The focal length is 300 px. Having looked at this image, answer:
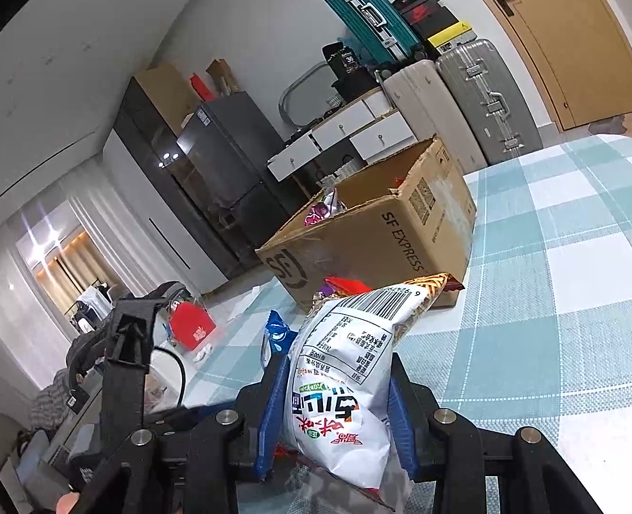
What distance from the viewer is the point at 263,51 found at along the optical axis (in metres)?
1.947

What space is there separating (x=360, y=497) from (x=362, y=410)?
0.085 metres

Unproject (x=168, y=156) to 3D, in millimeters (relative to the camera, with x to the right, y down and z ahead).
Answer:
(-1396, -981, 2433)

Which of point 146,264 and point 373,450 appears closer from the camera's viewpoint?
point 373,450

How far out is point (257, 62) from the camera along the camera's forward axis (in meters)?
2.027

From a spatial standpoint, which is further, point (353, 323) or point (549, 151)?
point (549, 151)

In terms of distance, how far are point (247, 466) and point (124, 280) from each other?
11.940ft

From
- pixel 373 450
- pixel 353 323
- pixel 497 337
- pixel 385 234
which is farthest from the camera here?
pixel 385 234

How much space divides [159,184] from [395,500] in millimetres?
3205

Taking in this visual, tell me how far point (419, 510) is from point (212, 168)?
244.6cm

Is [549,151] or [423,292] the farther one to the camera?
[549,151]

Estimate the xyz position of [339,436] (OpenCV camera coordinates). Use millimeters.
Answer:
(7, 58, 83)

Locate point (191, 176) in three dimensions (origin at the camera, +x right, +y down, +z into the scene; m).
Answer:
(-1.126, -0.752, 2.440)

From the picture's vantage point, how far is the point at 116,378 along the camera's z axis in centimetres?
13.7

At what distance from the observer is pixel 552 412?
9.2cm

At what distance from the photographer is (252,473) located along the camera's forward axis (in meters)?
0.057

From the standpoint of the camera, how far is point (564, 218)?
191mm

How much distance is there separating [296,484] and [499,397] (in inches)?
5.46

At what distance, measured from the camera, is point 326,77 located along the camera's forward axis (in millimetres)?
1857

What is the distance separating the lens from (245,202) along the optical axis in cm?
226.4

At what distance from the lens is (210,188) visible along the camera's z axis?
92.75 inches

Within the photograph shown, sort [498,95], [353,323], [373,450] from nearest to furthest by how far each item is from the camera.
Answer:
[373,450] < [353,323] < [498,95]

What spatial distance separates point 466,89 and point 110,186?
376.4 cm
